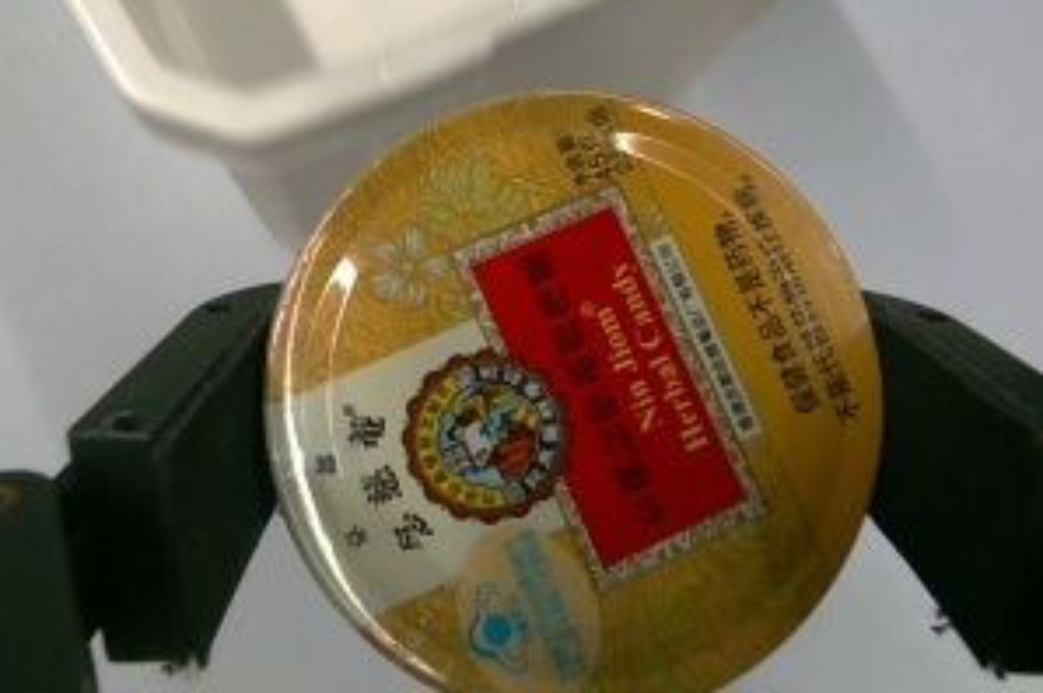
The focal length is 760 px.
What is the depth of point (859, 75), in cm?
28.5
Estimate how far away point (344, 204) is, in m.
0.081
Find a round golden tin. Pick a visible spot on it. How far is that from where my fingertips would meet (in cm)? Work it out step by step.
Where the fingertips would meet: pixel (545, 317), depth ≈ 11.2 cm
Round golden tin: pixel (575, 411), depth ≈ 7.9 cm
Forward = object depth - fingertip depth = 7.9 - 11.2 = -3.3 cm
Right of the fingertips ≈ 0.1 cm
Down from the fingertips ≈ 0.8 cm
Total distance = √(forward² + right² + down²) = √((-3.3)² + 0.1² + 0.8²) = 3.4 cm
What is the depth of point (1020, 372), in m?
0.075
